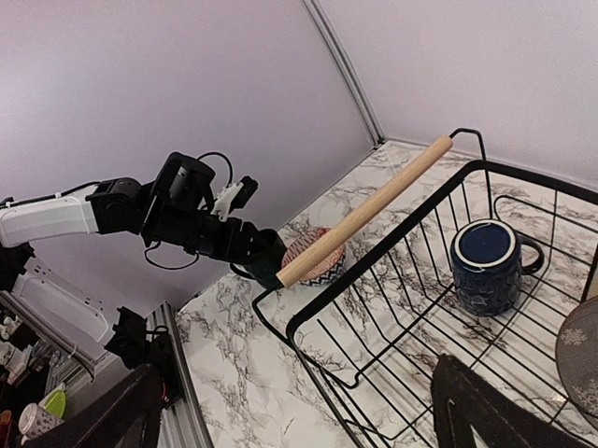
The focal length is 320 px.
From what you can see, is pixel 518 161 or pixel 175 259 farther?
pixel 175 259

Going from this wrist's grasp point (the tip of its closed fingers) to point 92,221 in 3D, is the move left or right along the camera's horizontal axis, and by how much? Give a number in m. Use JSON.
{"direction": "left", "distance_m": 0.273}

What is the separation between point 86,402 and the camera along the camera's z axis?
59.3 centimetres

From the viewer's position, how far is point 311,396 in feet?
1.290

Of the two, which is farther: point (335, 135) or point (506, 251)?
point (335, 135)

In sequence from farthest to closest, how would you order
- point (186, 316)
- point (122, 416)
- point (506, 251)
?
point (186, 316)
point (506, 251)
point (122, 416)

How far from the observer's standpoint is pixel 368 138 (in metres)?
0.889

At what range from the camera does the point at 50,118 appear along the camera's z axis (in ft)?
1.693

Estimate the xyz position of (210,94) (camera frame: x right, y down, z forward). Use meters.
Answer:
(-0.178, -0.282, 0.661)

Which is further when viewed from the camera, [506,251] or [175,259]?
[175,259]

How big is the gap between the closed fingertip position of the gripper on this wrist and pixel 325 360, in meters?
0.368

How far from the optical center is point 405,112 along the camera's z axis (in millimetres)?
719

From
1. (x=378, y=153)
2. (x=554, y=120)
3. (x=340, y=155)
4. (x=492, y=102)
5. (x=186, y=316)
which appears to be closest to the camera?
(x=554, y=120)

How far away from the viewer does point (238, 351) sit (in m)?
0.523

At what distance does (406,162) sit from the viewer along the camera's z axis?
2.281 ft

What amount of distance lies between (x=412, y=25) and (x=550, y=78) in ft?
0.923

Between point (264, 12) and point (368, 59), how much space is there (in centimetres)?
27.1

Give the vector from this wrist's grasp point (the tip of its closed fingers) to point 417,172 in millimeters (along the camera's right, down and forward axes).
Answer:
(132, -104, 227)

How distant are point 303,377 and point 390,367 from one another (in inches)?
4.97

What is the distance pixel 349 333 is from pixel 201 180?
0.300 meters

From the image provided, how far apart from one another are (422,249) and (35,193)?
2.540 ft

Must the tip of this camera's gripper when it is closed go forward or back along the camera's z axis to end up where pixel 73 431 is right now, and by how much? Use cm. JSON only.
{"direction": "back", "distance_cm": 4.1}

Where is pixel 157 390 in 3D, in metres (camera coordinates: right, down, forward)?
(-0.044, 0.056, 0.091)

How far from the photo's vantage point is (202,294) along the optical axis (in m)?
0.712

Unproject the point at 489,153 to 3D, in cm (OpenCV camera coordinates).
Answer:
(40.6, -14.0, 56.5)

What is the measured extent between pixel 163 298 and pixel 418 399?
636mm

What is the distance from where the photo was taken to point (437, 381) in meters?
0.089
